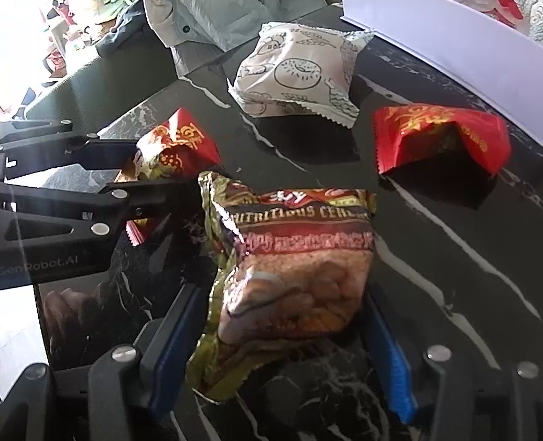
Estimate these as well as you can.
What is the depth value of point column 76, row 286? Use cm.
~16.8 cm

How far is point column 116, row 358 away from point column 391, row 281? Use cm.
~10.8 cm

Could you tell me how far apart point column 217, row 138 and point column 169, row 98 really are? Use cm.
~8.6 cm

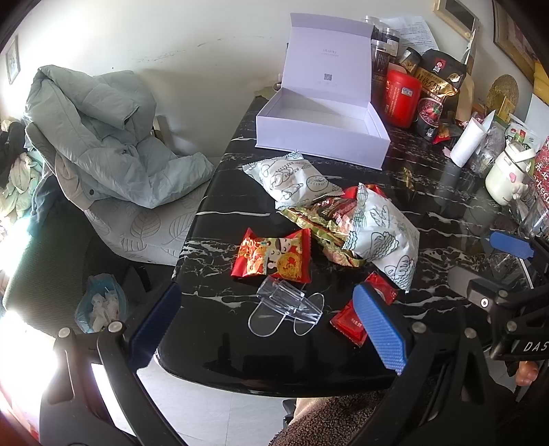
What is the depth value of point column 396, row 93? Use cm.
~39.8 cm

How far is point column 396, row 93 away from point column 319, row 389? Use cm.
~61.2 cm

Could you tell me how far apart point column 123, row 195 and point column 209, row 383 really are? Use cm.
~56.2 cm

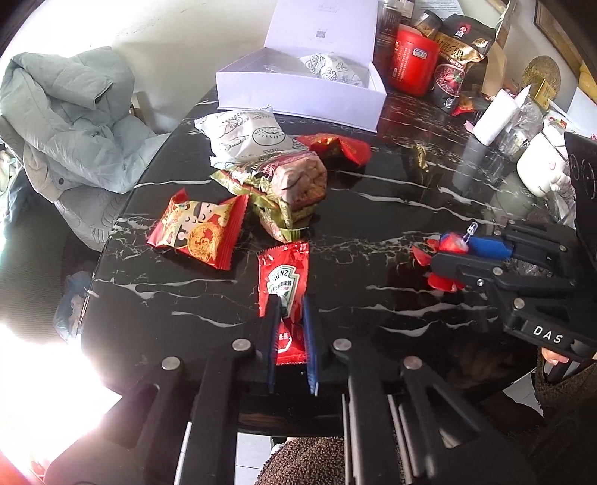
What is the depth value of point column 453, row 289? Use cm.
~13.8 cm

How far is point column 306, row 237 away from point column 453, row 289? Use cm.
~12.3 cm

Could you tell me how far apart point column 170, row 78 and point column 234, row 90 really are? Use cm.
~58.8 cm

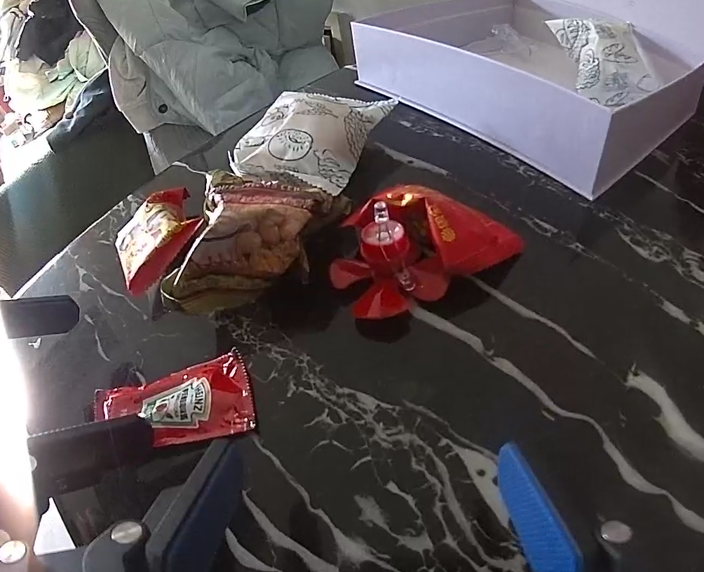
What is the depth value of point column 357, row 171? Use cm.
~25.9 cm

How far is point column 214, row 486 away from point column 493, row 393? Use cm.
~10.9 cm

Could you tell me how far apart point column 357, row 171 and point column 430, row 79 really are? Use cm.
~9.0 cm

